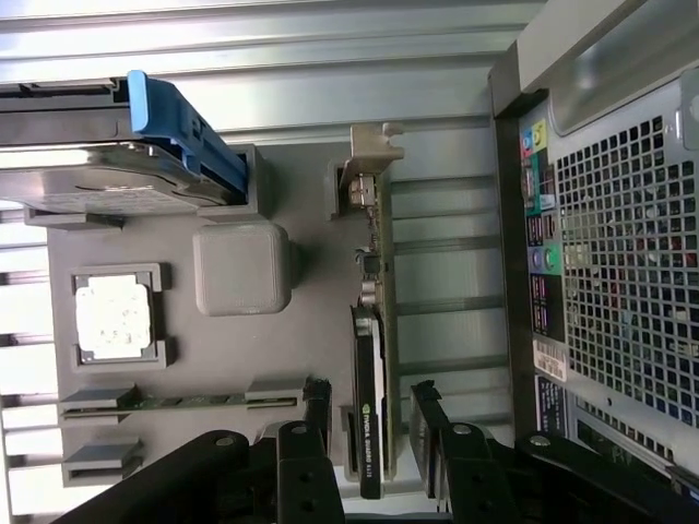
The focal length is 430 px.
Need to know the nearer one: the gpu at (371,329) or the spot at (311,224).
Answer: gpu at (371,329)
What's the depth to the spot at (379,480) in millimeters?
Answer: 204
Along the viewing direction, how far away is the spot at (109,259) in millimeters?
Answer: 268
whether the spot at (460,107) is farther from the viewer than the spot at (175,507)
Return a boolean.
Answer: true
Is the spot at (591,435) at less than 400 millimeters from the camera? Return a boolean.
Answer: true
